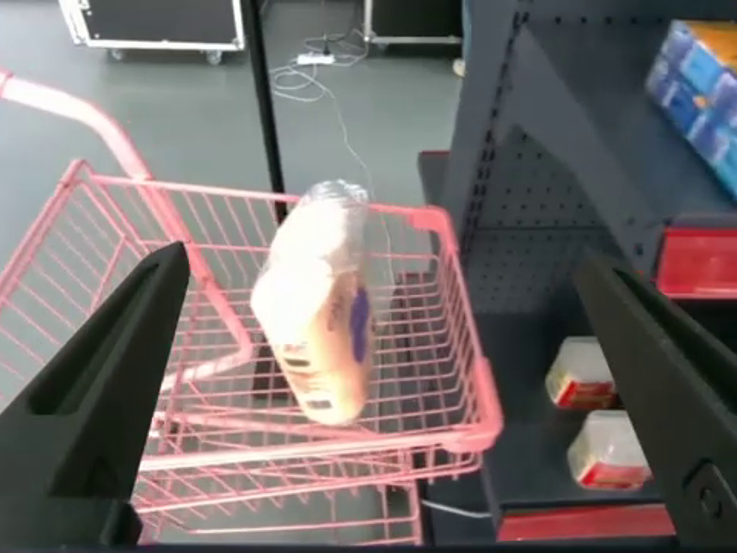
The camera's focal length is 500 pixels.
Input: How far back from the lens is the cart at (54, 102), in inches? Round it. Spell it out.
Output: Twenty-two inches.
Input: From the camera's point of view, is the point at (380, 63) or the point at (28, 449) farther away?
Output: The point at (380, 63).
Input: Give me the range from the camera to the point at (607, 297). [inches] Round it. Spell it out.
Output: Five inches.
